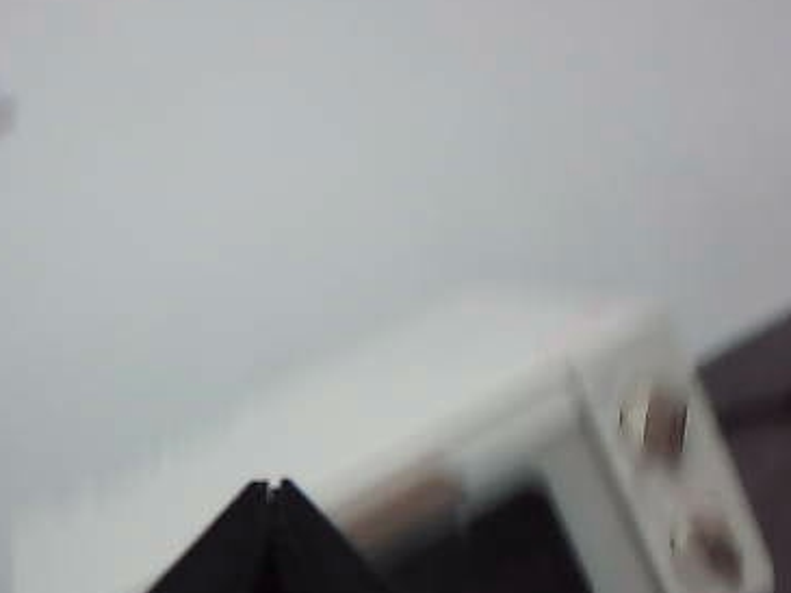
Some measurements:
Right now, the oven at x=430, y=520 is 34.4 centimeters from the gripper tips.
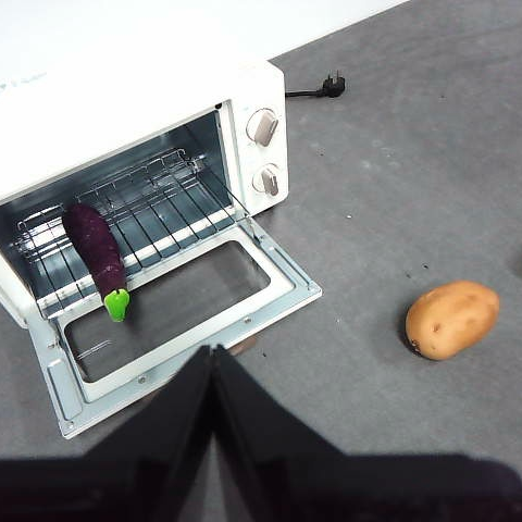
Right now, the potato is 40.4 centimeters from the gripper tips.
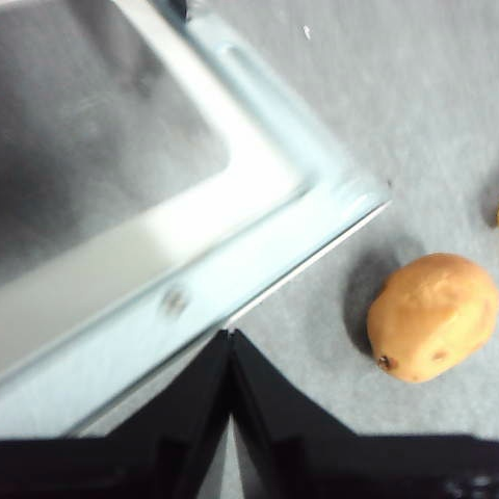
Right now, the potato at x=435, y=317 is 17.6 centimeters from the gripper tips.
